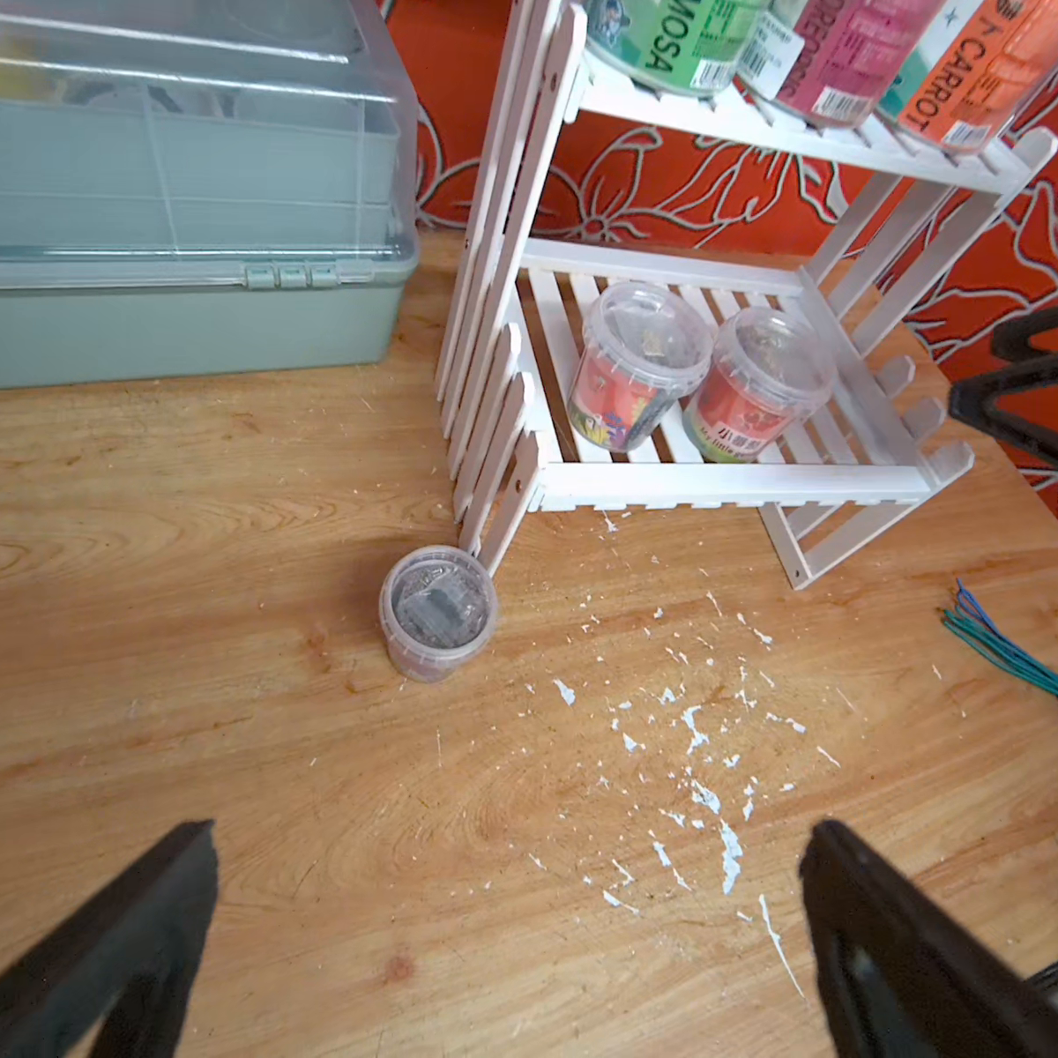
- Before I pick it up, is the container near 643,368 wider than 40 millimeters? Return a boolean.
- true
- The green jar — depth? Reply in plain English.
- Around 248 millimeters.
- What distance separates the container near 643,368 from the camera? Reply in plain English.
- The depth is 295 millimeters.
